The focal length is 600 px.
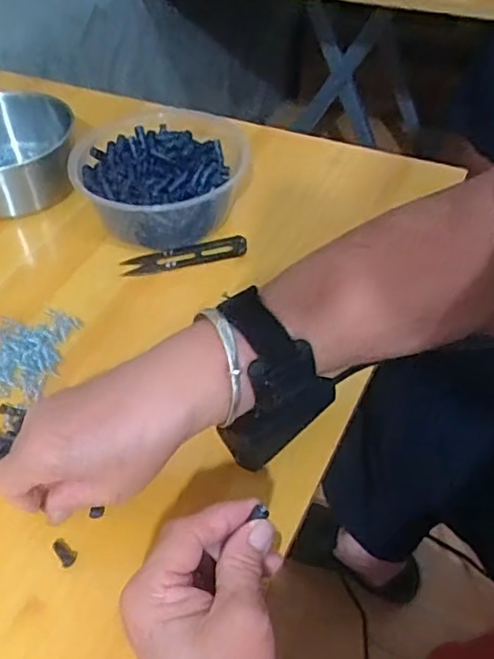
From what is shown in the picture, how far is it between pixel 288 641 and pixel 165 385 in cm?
55.2

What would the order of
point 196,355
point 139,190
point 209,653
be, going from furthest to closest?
point 139,190
point 196,355
point 209,653

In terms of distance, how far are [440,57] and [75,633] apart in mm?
1123

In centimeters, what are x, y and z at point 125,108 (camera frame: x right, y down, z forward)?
(-12.8, -21.9, 64.8)

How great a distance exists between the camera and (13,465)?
28.9cm

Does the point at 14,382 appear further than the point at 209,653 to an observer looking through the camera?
Yes

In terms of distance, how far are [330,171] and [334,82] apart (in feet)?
1.947

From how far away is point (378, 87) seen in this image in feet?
3.848

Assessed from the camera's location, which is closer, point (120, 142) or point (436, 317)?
point (436, 317)

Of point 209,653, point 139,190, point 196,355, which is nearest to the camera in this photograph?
point 209,653

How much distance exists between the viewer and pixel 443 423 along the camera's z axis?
48.3 centimetres

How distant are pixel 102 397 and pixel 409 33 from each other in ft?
3.235

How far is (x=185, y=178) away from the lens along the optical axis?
50.2 cm

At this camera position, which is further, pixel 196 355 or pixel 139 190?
pixel 139 190

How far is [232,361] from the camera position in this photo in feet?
0.966

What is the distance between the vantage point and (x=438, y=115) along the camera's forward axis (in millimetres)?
1236

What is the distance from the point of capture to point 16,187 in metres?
0.523

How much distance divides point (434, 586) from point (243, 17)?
0.933 m

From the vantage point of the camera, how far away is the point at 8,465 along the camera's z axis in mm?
290

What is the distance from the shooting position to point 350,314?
1.025 feet

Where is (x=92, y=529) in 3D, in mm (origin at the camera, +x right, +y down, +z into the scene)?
(-89, 115, 325)

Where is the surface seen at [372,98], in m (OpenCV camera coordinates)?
(0.218, -0.402, 1.191)

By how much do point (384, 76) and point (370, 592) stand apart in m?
0.871
